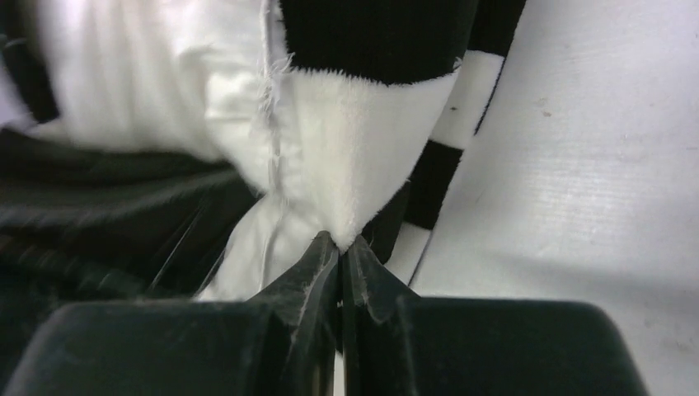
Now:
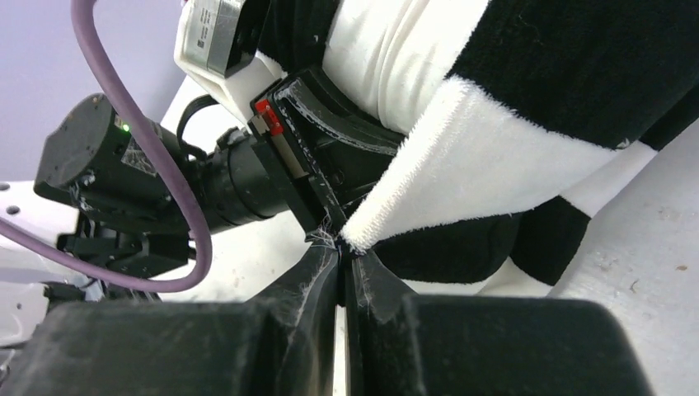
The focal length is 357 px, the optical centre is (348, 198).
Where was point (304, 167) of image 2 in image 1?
moved
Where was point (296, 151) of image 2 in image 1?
moved
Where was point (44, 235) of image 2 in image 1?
out of view
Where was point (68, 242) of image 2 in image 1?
out of view
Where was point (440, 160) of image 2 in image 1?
moved
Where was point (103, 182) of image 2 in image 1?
moved
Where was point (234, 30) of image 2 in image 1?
moved
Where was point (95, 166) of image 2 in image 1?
moved
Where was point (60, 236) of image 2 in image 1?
out of view
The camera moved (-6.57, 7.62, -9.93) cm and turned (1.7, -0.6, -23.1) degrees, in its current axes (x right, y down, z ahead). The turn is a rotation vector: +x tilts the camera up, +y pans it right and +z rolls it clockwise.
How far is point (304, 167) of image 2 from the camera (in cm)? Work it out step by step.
Same point in image 1: it moved, so can't triangulate
Depth ≈ 19.6 cm
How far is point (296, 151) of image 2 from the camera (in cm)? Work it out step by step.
Same point in image 1: it moved, so can't triangulate
Depth ≈ 19.3 cm
